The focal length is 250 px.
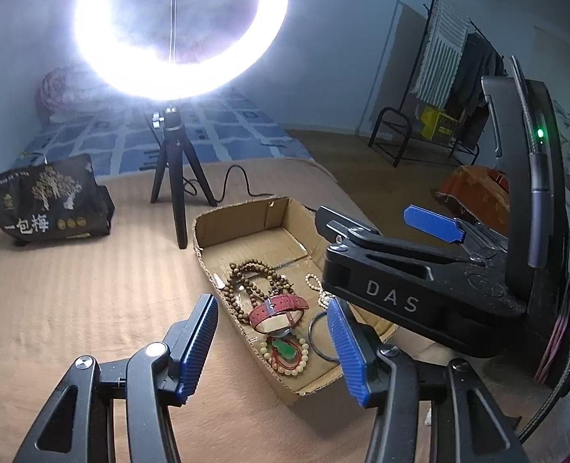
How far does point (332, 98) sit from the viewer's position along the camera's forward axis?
1.753m

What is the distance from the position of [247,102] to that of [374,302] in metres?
1.197

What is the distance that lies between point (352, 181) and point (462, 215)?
774mm

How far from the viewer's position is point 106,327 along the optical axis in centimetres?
23.8

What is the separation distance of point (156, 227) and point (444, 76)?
2.166 metres

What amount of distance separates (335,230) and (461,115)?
2.528 m

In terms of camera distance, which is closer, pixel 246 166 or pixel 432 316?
pixel 432 316

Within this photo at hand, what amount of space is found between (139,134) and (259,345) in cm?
71.7

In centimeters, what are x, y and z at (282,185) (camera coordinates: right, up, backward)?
(-0.6, 9.9, -54.6)

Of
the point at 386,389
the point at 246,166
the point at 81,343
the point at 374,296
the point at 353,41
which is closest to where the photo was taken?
the point at 386,389

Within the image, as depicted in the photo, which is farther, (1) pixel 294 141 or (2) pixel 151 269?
(1) pixel 294 141

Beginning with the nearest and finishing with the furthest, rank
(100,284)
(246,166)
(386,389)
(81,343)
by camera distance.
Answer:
(386,389) < (81,343) < (100,284) < (246,166)

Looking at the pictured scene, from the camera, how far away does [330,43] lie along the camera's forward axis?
1407mm

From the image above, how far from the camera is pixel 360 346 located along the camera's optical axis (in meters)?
0.084

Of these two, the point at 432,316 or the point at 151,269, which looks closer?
the point at 432,316

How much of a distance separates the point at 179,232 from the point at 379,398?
357 mm

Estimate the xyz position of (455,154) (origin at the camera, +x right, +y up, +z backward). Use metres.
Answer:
(2.114, 0.949, -2.518)

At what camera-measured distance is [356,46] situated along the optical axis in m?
1.479

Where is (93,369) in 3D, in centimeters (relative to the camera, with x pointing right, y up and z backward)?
(-6.3, -4.6, -5.7)

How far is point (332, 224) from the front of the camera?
0.142 m

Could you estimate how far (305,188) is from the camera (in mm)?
559

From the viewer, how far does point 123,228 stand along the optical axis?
0.361m

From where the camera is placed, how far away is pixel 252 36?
9.12 inches
